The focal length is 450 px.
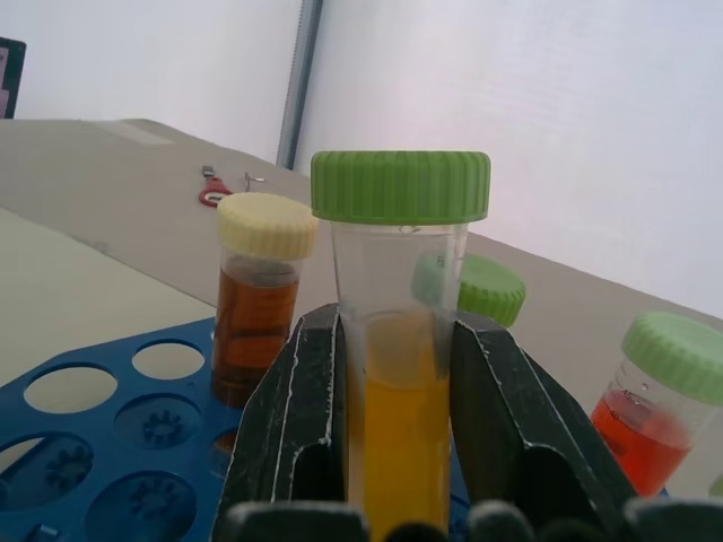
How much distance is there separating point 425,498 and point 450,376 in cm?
2.6

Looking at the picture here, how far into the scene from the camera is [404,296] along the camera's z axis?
78 mm

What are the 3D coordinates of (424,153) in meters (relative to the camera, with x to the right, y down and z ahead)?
(0.011, -0.019, 0.069)

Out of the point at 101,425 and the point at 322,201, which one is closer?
the point at 322,201

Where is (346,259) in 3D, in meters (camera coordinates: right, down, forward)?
(-0.001, -0.002, 0.079)

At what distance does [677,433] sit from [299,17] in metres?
0.983

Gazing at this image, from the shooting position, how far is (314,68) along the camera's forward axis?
943 mm

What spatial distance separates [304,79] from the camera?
3.109ft

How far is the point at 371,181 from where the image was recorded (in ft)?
0.229

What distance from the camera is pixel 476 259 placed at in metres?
0.142

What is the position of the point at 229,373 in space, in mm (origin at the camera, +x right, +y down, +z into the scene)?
(-42, 35, 152)

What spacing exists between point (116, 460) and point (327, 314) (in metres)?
0.076

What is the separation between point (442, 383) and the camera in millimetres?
85

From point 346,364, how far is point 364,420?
1.3cm

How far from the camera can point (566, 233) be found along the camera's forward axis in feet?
2.795

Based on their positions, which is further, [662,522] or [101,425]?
[101,425]

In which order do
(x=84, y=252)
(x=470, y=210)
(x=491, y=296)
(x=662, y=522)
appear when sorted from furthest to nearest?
(x=84, y=252) > (x=491, y=296) > (x=470, y=210) > (x=662, y=522)

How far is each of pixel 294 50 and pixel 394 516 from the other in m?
0.996

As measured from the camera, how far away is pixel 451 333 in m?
0.084

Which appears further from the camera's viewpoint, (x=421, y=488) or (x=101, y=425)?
(x=101, y=425)

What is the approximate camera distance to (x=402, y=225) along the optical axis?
0.237 feet

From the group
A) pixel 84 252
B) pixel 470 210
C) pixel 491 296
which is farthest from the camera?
pixel 84 252
